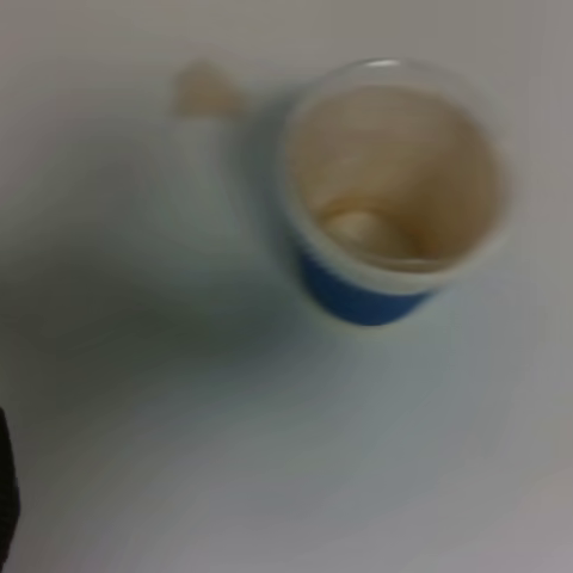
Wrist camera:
How far to go forward till I'm level with the blue-banded cup located at (x=363, y=294)? Roughly is fine. -> Depth-wise, along the approach, the blue-banded cup located at (x=363, y=294) lies in front of the fingers by 5 inches.
is the blue-banded cup located at (x=363, y=294) left of the jaws
Write 1 for yes and 0 for no. -> 0
